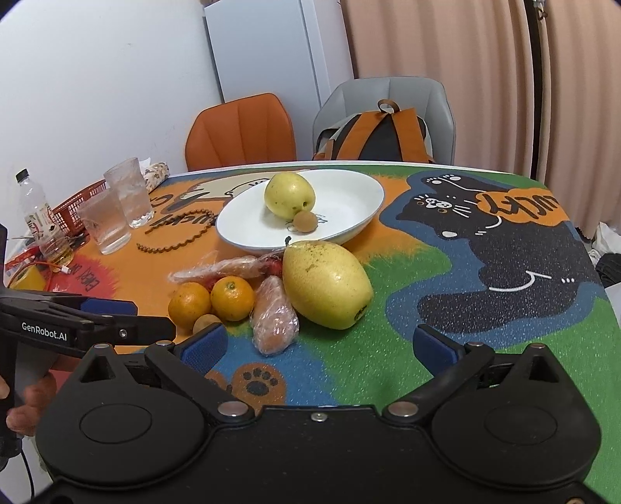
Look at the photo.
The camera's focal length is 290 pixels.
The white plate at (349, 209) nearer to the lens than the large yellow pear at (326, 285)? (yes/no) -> no
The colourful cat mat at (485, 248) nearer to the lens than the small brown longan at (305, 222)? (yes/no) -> yes
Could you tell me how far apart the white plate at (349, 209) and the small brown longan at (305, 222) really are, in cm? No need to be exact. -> 7 cm
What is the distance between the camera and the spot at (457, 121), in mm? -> 1276 mm
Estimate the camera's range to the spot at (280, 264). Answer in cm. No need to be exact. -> 27 cm
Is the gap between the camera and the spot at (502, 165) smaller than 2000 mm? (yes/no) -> yes
